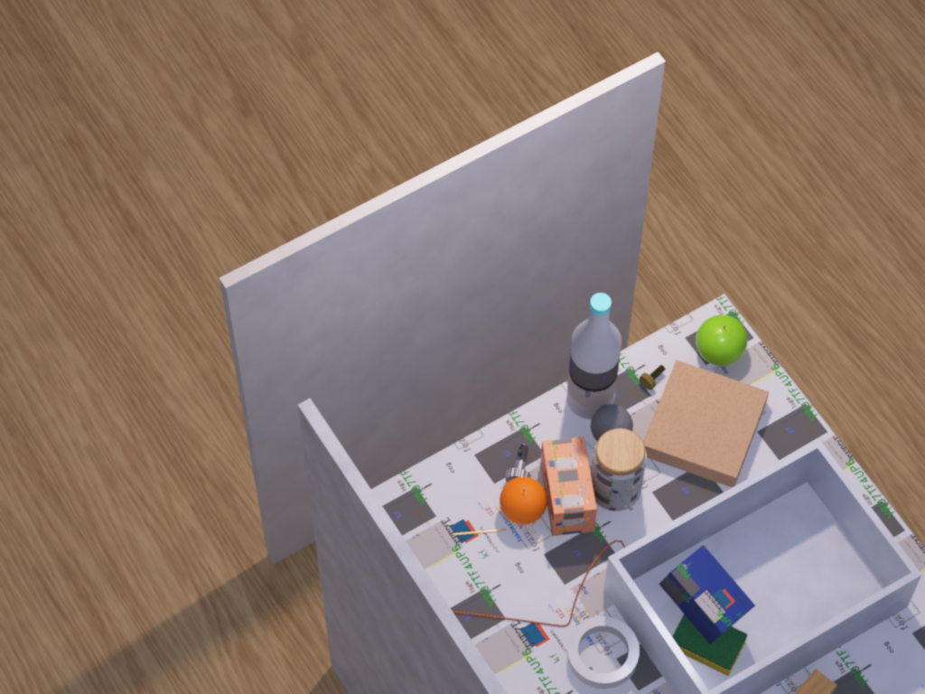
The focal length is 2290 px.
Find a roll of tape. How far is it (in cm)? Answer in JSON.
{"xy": [611, 628], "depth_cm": 342.4}
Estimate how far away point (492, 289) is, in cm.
380.8
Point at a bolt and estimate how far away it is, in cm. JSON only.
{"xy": [650, 378], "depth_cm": 362.3}
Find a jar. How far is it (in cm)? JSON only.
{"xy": [618, 469], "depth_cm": 342.3}
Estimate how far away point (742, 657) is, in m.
3.418
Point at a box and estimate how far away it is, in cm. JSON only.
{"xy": [706, 594], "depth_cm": 334.7}
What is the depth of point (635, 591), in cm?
334.3
